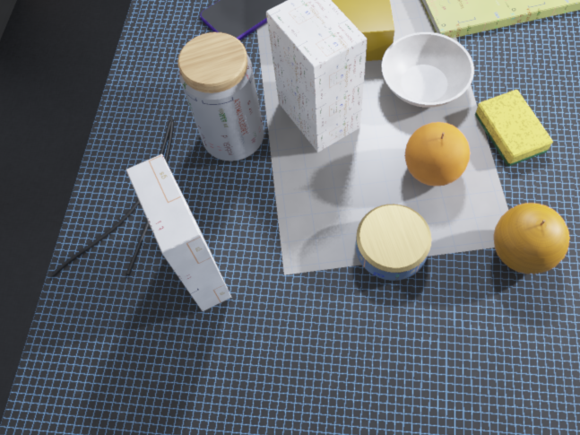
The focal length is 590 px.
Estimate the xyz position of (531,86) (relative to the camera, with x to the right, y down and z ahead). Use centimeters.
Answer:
(32.4, -17.6, 77.7)

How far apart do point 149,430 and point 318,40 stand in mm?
446

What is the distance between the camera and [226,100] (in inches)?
25.26

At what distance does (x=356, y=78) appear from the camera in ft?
2.19

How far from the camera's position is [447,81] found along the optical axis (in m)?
0.78

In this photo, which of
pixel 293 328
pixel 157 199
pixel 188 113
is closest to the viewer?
pixel 157 199

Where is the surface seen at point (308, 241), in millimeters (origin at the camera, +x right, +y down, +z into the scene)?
(23, 29, 701)

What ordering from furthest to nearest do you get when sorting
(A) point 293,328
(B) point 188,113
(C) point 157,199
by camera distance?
1. (B) point 188,113
2. (A) point 293,328
3. (C) point 157,199

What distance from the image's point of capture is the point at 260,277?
686mm

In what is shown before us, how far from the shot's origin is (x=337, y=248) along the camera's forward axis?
69.4 centimetres

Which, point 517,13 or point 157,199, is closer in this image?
point 157,199

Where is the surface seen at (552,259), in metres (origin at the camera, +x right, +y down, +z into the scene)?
(0.279, 0.045, 0.613)

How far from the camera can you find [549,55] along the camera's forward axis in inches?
31.41

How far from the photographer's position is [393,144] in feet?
2.46

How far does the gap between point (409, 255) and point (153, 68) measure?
0.45 metres

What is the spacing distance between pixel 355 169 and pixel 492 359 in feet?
0.91

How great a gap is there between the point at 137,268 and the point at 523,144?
0.49 metres

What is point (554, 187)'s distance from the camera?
710mm

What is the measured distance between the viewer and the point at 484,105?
739 mm

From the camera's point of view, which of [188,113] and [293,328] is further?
[188,113]

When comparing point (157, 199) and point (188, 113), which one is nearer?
point (157, 199)

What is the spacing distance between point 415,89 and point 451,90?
4.7 centimetres

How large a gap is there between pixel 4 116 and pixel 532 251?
1719mm
